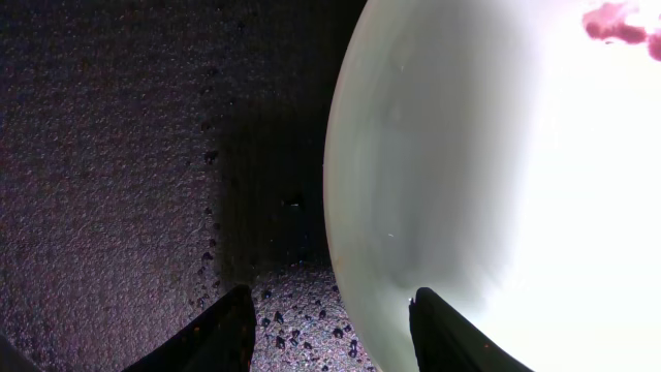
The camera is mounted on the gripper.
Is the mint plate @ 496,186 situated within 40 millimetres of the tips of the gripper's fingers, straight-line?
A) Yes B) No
B
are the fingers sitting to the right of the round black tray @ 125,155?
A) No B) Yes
B
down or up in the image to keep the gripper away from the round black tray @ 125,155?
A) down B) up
A
